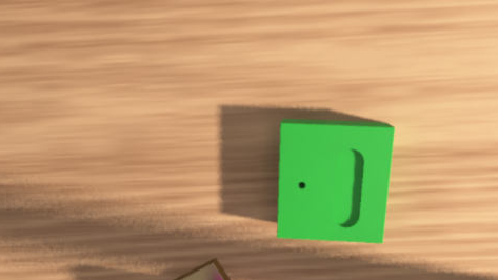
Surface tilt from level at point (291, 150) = 0 deg
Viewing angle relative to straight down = 13 deg
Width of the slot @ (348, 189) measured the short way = 0.8 inches
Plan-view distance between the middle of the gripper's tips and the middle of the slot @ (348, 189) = 1.6 inches
